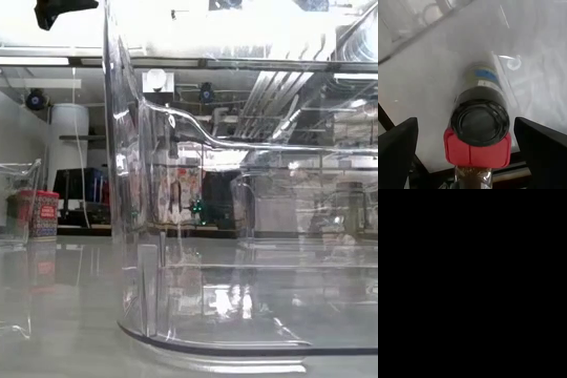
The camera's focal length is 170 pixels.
With respect to the fingers, the dark-lidded jar at (480, 120) is located on the right.
The fingertips would draw even with the dark-lidded jar at (480, 120) after a forward move of 0.7 inches.
